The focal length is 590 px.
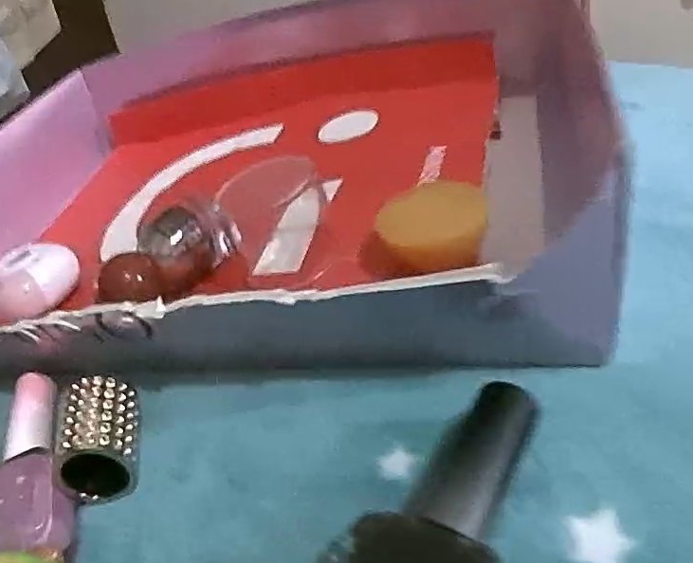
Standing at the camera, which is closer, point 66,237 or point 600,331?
point 600,331

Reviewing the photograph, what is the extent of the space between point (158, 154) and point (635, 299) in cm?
29.4

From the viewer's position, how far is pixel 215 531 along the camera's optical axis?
13.9 cm

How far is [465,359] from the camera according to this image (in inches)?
6.18

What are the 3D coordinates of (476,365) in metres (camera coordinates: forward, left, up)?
(0.158, -0.036, -0.023)

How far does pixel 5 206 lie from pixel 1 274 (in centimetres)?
10.3

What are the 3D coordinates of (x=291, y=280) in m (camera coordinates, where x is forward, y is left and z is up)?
(0.212, 0.020, 0.001)

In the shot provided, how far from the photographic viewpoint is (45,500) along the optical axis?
141mm

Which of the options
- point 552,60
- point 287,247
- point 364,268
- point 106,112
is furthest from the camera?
point 106,112

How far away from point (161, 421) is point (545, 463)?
117 mm

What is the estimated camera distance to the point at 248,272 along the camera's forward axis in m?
0.223

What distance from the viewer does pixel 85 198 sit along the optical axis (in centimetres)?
34.0

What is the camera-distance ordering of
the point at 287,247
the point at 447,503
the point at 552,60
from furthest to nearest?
the point at 552,60 → the point at 287,247 → the point at 447,503

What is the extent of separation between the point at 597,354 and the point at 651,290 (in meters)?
0.041

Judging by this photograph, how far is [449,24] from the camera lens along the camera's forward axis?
0.300 m

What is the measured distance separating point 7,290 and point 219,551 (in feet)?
0.523

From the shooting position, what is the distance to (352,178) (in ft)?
0.855

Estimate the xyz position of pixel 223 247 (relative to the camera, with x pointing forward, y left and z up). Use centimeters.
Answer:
(22.2, 4.8, 1.4)

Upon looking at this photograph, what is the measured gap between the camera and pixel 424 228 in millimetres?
185

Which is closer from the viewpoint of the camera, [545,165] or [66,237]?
[545,165]

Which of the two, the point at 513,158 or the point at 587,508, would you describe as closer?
the point at 587,508

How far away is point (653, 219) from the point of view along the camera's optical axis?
0.646 ft

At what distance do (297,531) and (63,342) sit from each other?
0.334 ft
